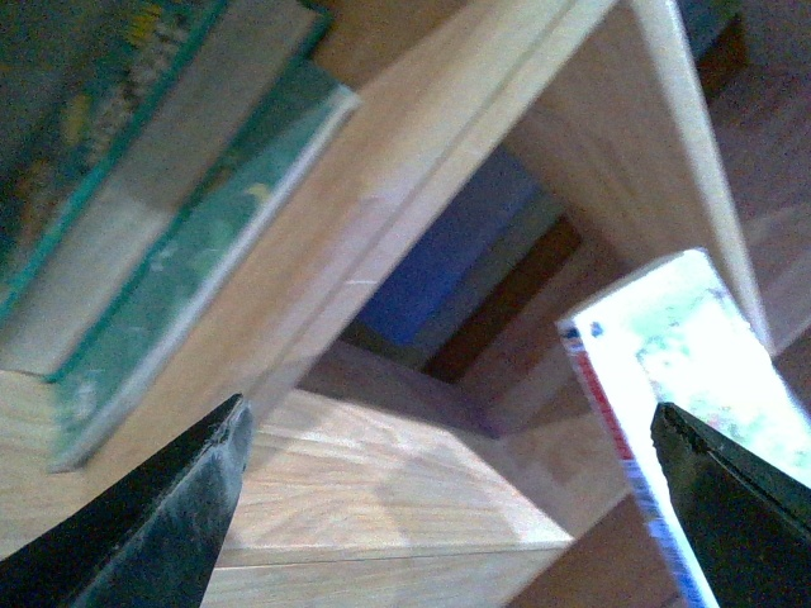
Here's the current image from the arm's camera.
**Looking at the gripper, is the teal book seen at <147, 41> off to its left or its right? Tell me briefly.**
Confirmed: left.

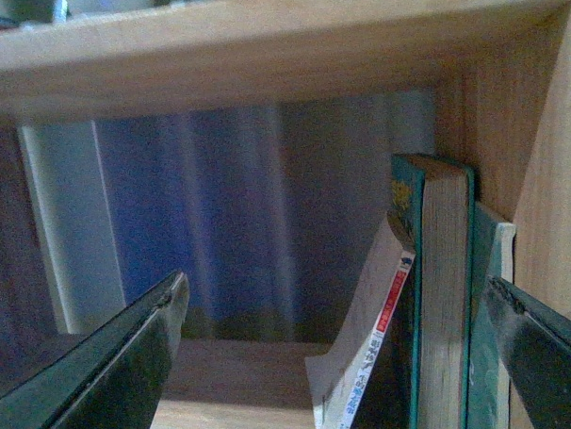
**Looking at the gripper, is the teal book seen at <493, 231> off to its left or its right? Tell me briefly.**
Confirmed: right.

